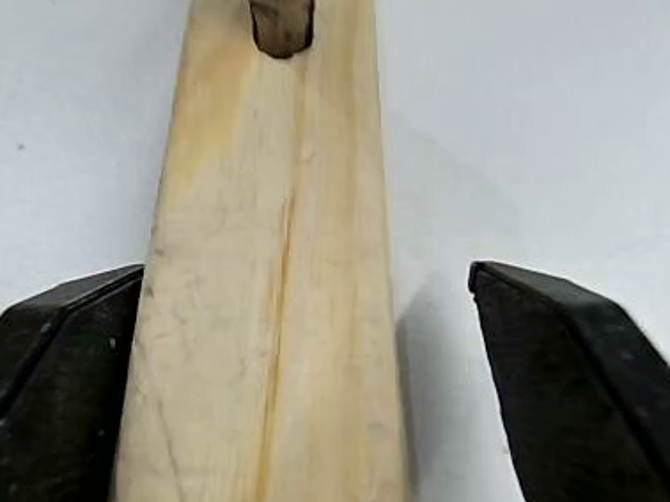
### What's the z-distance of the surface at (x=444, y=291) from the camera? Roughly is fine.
11 cm

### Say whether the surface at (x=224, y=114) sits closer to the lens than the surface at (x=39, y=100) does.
Yes

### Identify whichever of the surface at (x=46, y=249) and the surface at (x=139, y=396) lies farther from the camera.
The surface at (x=46, y=249)

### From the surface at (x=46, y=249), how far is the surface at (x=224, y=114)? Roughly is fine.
4 cm

